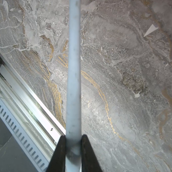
(1) Which one is more in the foreground, point (42, 57) or point (134, 96)?
Solution: Point (134, 96), by the look of it.
(2) What's the length of the vector from point (157, 105) to point (134, 96)? No need to be exact.
Solution: Straight line: 4 centimetres.
(3) Based on this photo, what's the distance between point (25, 43) and point (42, 57)? No need to be exact.
Solution: Somewhere around 5 centimetres.
(4) I'd like the distance from the camera to point (27, 20). No need to be exact.
Solution: It's about 21 centimetres away.
